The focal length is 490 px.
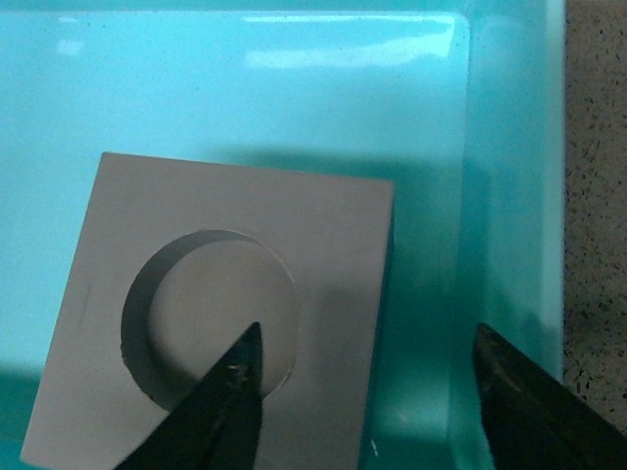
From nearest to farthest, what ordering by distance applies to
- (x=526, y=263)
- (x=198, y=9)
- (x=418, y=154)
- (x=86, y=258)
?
(x=526, y=263) → (x=86, y=258) → (x=418, y=154) → (x=198, y=9)

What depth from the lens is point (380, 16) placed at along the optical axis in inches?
9.19

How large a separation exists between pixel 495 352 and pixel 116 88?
229 millimetres

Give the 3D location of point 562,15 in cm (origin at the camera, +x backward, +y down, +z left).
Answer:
(-11.4, -5.3, -6.0)

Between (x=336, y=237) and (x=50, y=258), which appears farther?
(x=50, y=258)

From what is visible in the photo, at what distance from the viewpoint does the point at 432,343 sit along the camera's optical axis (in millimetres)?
197

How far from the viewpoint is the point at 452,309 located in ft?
0.653

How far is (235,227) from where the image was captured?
137mm

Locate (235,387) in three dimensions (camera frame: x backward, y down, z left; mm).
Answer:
(-81, 25, 13)

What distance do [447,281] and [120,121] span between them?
17.7 cm

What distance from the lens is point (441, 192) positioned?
0.210 metres

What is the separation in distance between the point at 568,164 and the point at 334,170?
0.101 metres

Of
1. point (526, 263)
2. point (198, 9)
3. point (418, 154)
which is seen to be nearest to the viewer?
point (526, 263)

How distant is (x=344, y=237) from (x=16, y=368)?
184 millimetres

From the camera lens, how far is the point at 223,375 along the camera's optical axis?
0.082 m

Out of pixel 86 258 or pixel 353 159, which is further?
pixel 353 159

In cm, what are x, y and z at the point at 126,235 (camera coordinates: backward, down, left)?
(-14.2, 0.0, 5.5)

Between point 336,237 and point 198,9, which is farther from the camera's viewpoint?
point 198,9

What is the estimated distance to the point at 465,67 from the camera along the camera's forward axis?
0.220m

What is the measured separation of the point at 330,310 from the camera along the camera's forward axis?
0.420ft

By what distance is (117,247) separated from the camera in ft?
0.466

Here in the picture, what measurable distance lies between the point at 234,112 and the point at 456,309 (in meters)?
0.137

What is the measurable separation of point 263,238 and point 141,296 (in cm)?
4.1
